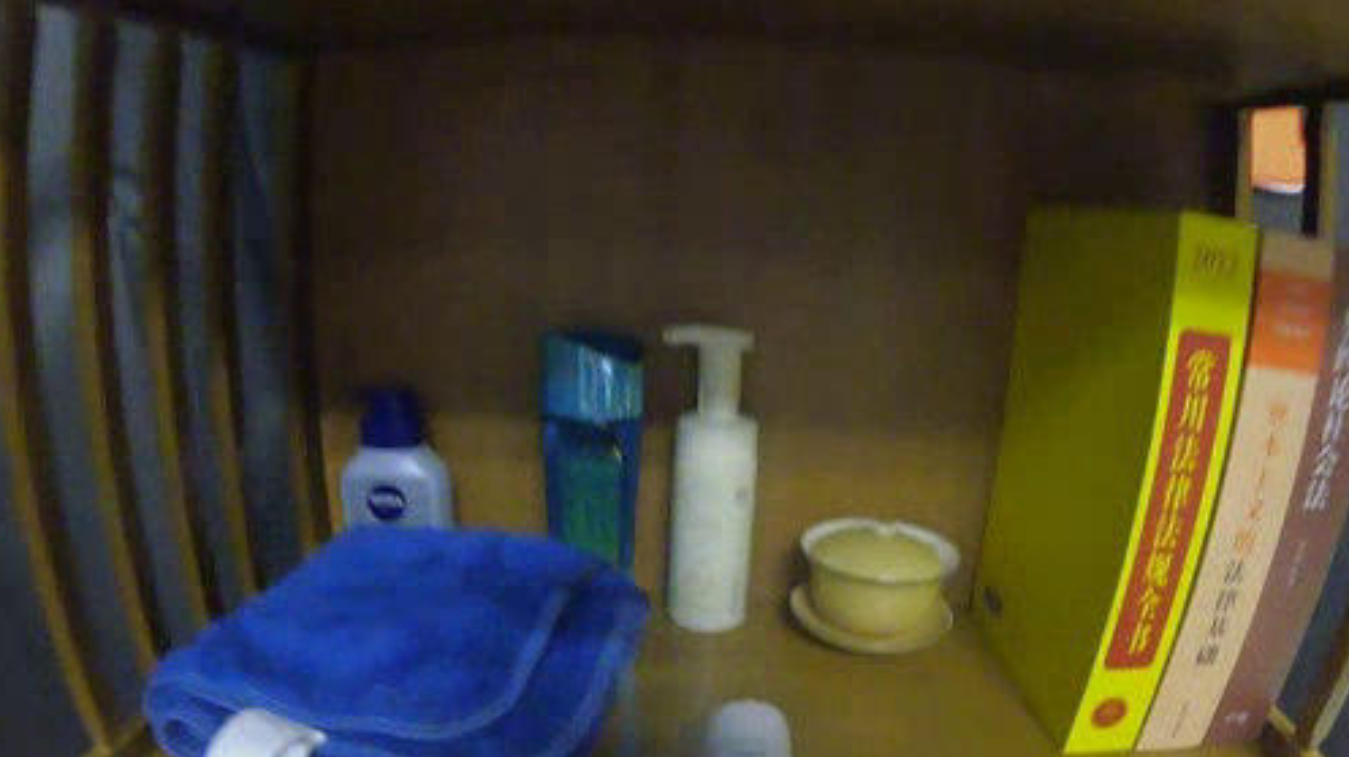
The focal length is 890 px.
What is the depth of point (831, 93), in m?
0.438
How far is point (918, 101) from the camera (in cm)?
43.3
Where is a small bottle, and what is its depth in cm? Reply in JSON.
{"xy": [394, 465], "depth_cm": 49.8}
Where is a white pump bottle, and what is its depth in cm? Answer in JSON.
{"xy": [712, 478], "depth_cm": 48.5}
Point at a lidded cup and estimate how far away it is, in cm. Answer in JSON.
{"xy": [880, 579], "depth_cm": 45.4}
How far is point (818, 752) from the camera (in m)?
0.392
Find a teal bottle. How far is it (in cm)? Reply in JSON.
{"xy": [587, 438], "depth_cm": 47.7}
